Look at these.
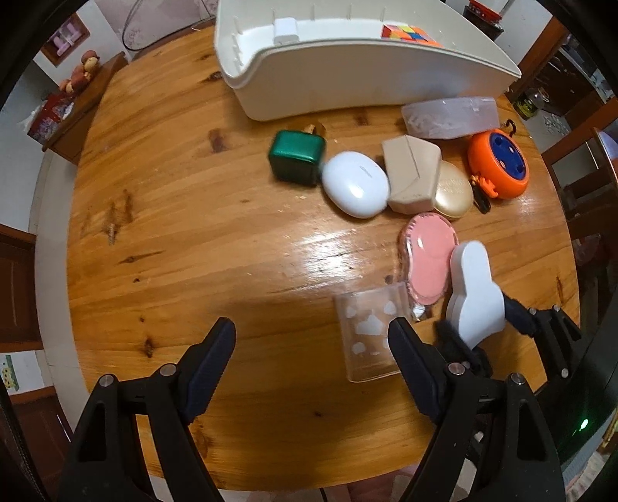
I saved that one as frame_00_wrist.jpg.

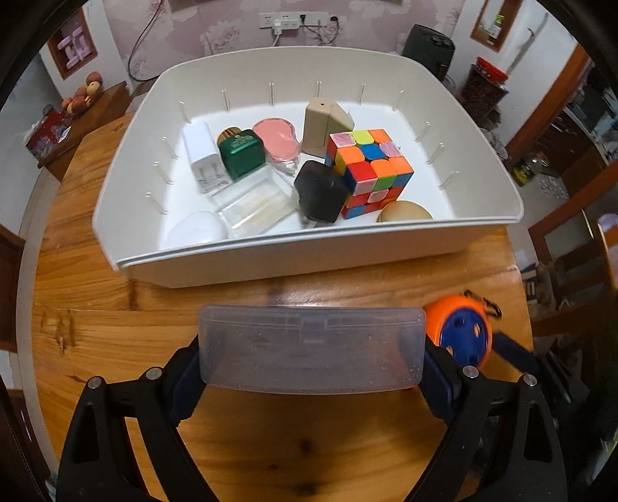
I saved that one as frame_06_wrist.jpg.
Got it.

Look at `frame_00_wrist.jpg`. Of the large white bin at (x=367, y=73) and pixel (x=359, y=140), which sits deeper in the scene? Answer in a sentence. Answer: The more distant is pixel (x=359, y=140).
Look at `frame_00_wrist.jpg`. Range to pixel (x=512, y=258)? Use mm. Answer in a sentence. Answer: I'd estimate 171 mm.
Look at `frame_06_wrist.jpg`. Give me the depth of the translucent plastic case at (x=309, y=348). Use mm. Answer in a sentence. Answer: I'd say 83 mm.
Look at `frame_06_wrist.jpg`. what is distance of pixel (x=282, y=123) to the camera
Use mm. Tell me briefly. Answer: About 224 mm.
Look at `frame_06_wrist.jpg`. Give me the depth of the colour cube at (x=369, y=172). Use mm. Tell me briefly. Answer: Roughly 160 mm from the viewpoint.
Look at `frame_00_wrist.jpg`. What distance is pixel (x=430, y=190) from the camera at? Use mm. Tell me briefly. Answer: Maybe 140 mm.
